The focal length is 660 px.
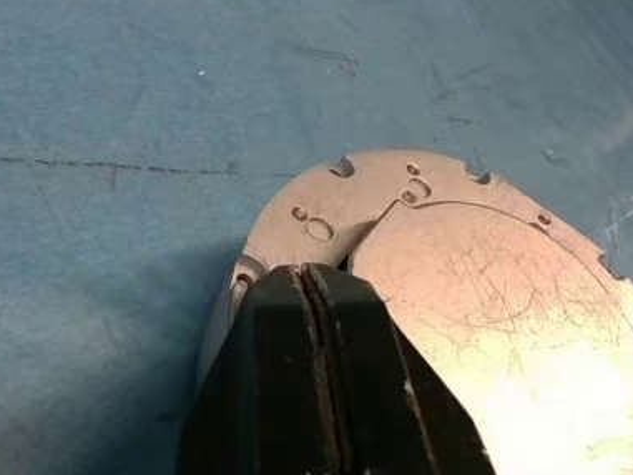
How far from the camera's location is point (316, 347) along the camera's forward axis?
0.252 feet

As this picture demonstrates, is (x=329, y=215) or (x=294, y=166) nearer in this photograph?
(x=329, y=215)

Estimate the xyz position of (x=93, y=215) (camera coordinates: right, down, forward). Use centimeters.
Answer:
(-4.6, -0.5, 13.0)

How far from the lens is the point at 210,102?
170 mm

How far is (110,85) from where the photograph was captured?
151mm

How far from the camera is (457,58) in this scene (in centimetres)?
28.0

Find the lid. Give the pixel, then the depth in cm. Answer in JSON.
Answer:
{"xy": [497, 339], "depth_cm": 11.4}

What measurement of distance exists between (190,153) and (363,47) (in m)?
0.10

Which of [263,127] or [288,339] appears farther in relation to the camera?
[263,127]

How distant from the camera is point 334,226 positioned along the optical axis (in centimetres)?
12.3

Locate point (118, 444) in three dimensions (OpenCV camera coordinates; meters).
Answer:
(-0.034, 0.036, 0.110)

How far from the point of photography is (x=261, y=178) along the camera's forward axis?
0.17m

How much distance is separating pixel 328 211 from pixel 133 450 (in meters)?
0.06

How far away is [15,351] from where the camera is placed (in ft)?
0.35

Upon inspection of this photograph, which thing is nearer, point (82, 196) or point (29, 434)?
point (29, 434)

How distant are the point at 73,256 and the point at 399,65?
0.16 meters

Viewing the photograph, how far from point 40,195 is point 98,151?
19mm

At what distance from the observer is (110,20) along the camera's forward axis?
0.534 feet
